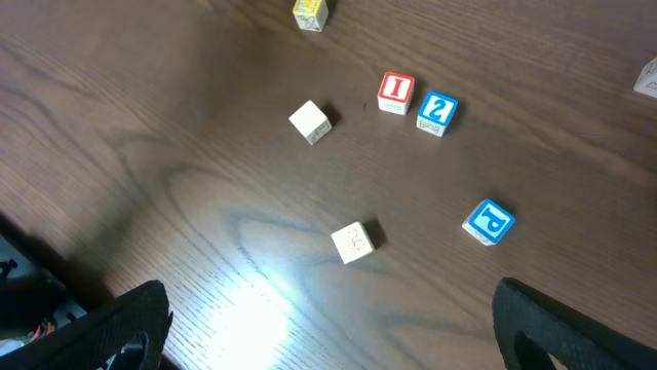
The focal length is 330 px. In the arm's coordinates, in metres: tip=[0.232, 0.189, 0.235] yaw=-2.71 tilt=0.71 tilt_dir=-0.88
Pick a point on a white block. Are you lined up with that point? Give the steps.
White block: pixel (352, 242)
Where the gripper would land, going straight down: (379, 280)
Gap right in the picture ≈ -0.023 m
Gap up in the picture ≈ 0.035 m
Picture right, in the arm's axes = (cos(yaw), sin(yaw)) = (cos(-2.71), sin(-2.71)) = (-0.908, -0.418)
Picture up, in the arm's axes = (-sin(yaw), cos(yaw)) = (0.418, -0.908)
Move = gap right × picture right + gap up × picture up = -0.023 × (-0.908, -0.418) + 0.035 × (0.418, -0.908) = (0.036, -0.022) m
New position = tip + move = (0.232, 0.189) + (0.036, -0.022) = (0.268, 0.167) m
Length of the move = √(0.036² + (-0.022)²) = 0.042 m
Lined up (within 0.02 m)? 0.042 ≥ 0.02, so no
